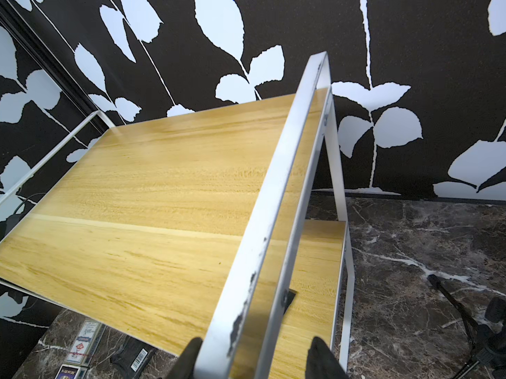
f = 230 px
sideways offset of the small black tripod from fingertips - Right 26.0cm.
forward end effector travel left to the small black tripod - 10.1cm.
